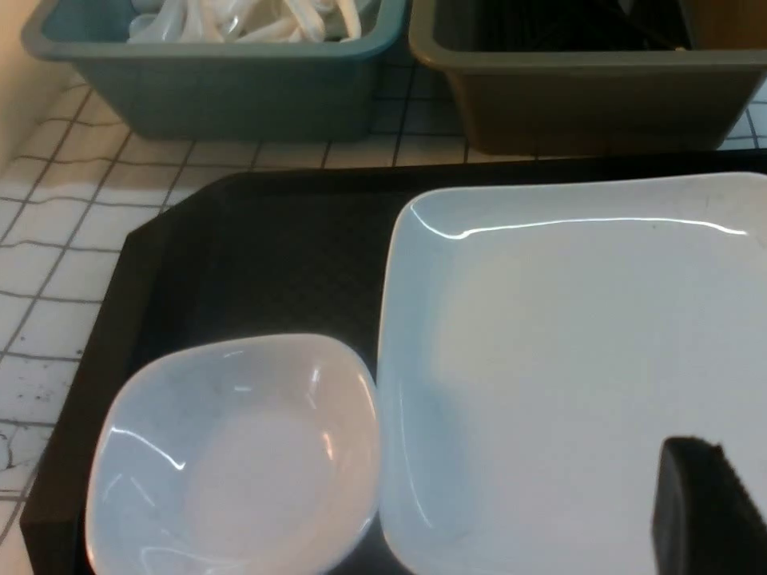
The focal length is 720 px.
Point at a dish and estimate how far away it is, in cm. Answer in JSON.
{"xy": [232, 485], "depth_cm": 34.5}
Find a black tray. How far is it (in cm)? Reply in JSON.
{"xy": [256, 262], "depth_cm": 44.1}
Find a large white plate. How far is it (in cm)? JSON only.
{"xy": [618, 314], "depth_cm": 40.8}
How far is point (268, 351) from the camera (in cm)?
36.2
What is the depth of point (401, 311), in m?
0.40
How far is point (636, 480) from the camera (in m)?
0.34
